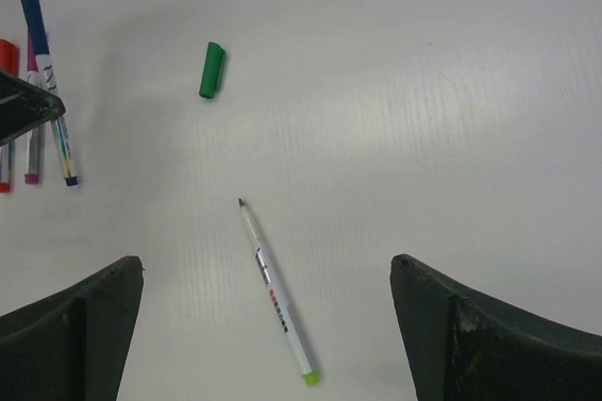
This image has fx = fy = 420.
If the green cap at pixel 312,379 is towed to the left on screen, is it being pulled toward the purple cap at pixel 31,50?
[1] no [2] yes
[2]

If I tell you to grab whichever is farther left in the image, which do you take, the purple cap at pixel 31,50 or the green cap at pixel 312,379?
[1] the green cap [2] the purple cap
[2]

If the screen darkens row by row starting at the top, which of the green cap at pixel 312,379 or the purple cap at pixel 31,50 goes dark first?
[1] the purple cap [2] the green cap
[1]

